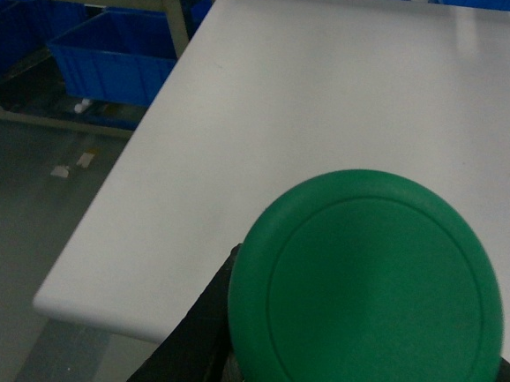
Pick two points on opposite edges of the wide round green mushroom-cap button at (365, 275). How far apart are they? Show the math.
Real size: about 4.8 cm
Endpoints: (231, 275), (495, 275)
Apparent size = 495 - 231 = 264 px
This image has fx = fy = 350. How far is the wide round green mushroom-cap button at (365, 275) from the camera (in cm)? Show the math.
Depth = focal length * real size / apparent size = 350 * 4.8 / 264 = 6.4 cm
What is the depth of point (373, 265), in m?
0.063
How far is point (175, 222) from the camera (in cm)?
29.3
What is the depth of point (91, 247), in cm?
28.0
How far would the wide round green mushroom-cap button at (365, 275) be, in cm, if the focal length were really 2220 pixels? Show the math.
Depth = focal length * real size / apparent size = 2220 * 4.8 / 264 = 40.4 cm
